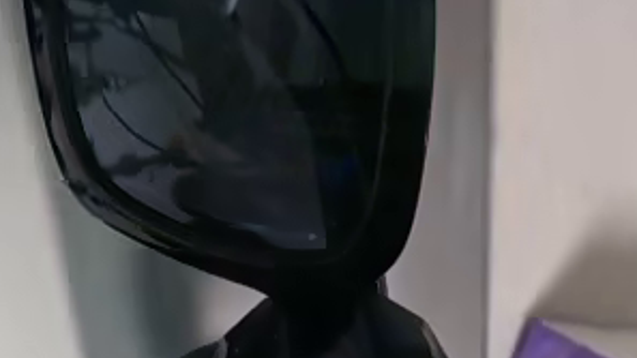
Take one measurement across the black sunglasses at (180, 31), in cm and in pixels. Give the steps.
Actual span ≈ 5.7 cm
Edge pixels: (26, 31), (434, 31)
Span in the image = 434 − 26 = 408 px
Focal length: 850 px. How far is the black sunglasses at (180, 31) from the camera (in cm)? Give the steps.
Distance = focal length × actual span ÷ span in the image = 850 × 5.7 ÷ 408 = 11.9 cm
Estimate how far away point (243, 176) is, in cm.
11.8
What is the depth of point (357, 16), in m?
0.111
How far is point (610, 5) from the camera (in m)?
0.236
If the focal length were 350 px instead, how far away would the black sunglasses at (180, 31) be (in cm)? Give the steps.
Distance = focal length × actual span ÷ span in the image = 350 × 5.7 ÷ 408 = 4.9 cm
